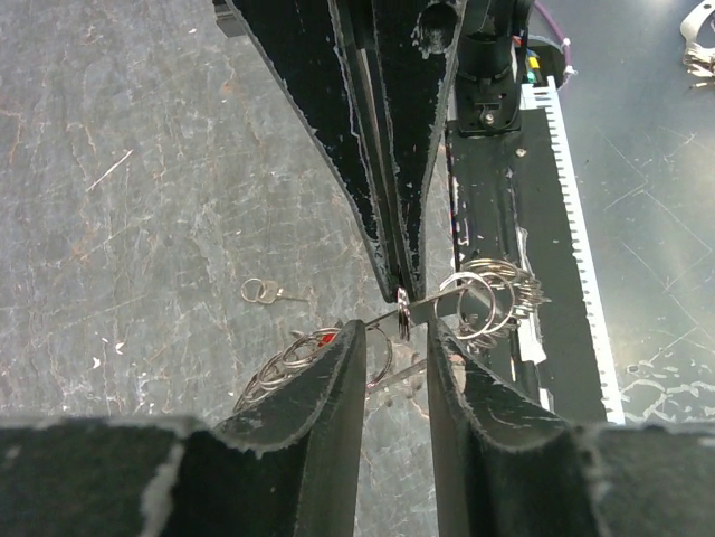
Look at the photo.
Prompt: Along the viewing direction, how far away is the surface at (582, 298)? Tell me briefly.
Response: The distance from the camera to the surface at (582, 298) is 43.2 cm.

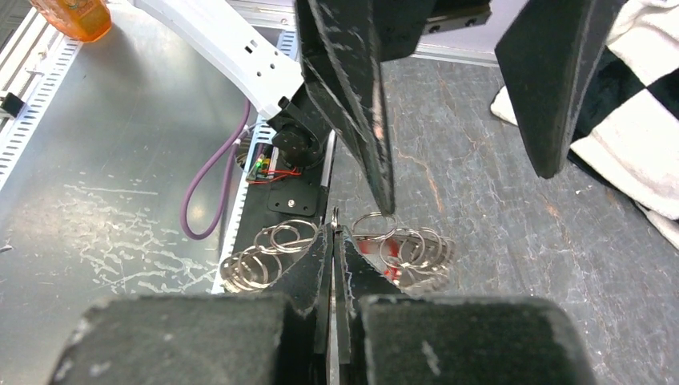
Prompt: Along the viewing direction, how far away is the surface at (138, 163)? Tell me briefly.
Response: The distance from the camera to the surface at (138, 163) is 51.4 cm.

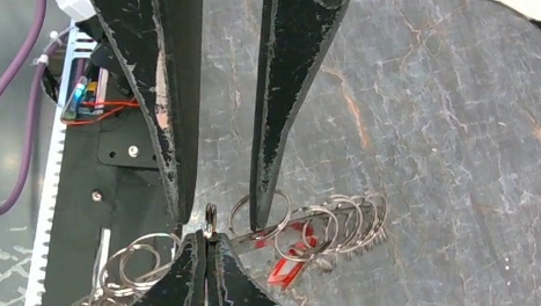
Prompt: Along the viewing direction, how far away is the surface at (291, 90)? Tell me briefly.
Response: The distance from the camera to the surface at (291, 90) is 12.4 cm.

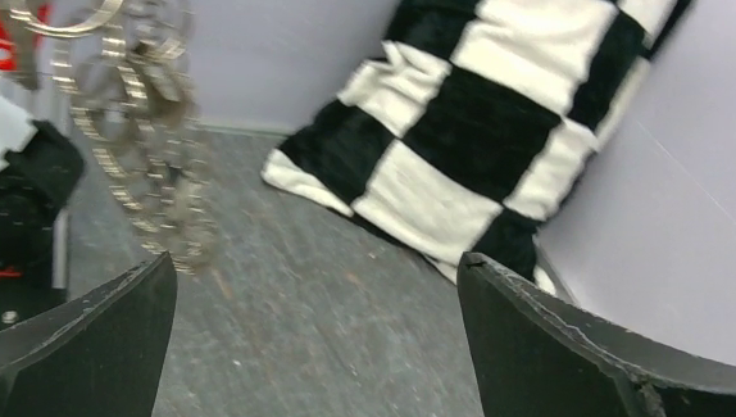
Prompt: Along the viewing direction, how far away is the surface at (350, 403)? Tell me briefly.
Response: The distance from the camera to the surface at (350, 403) is 58.5 cm.

